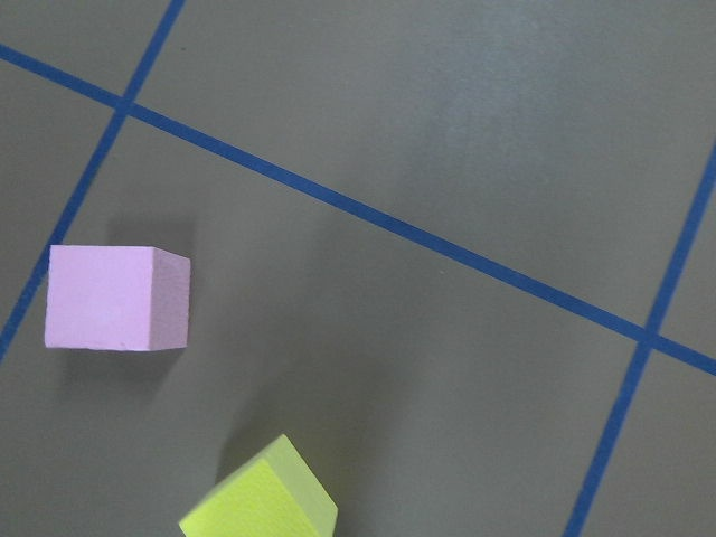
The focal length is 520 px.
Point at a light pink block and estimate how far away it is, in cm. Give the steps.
Pixel: (112, 298)
Edge pixels: (115, 351), (119, 247)
Span in pixels = sqrt((119 - 115)^2 + (351 - 247)^2) = 104 px
Physical span: about 6.1 cm
Depth = focal length * physical span / span in pixels = 520 * 6.1 / 104 = 30.5 cm
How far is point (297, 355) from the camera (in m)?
0.355
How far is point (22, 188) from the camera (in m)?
0.374
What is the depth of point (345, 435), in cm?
34.8
